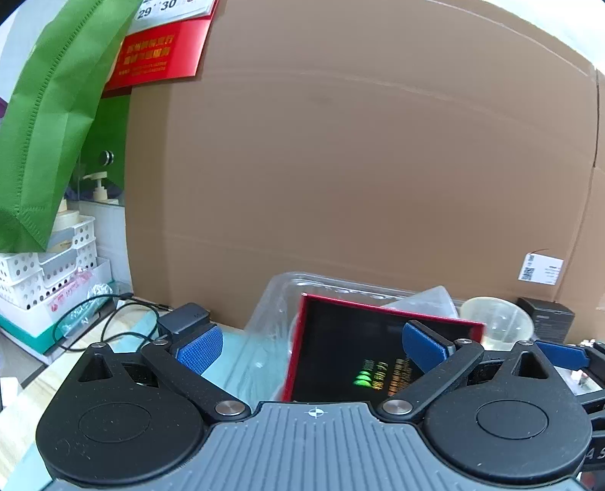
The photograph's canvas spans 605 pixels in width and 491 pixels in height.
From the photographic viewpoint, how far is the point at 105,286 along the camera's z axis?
39.1 centimetres

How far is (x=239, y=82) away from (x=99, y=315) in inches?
15.41

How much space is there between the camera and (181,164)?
0.342m

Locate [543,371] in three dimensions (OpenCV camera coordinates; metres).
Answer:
(0.079, 0.040, 0.061)

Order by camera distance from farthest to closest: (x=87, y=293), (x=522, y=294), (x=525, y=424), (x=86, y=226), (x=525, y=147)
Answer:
(x=86, y=226), (x=87, y=293), (x=522, y=294), (x=525, y=147), (x=525, y=424)

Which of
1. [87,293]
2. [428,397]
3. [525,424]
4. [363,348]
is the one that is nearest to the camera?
[525,424]

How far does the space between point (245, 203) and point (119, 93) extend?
286mm

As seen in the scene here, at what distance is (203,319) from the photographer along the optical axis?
353mm

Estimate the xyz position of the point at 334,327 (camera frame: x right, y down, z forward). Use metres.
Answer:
(0.023, 0.060, 0.203)

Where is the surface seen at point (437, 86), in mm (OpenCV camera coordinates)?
(151, -184, 263)

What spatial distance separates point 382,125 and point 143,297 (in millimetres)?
441

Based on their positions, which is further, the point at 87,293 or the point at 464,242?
the point at 87,293

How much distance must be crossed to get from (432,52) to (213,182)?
1.025 ft

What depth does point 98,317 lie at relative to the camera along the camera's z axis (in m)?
0.351

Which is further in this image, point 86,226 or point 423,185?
point 86,226

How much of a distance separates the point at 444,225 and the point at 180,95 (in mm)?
372

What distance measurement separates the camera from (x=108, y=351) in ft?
0.265

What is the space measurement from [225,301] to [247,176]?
0.585ft

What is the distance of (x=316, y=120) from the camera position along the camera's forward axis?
300mm

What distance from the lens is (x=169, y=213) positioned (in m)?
0.366

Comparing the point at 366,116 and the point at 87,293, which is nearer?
the point at 366,116

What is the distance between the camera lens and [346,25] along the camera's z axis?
10.15 inches

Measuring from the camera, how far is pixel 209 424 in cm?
5.6
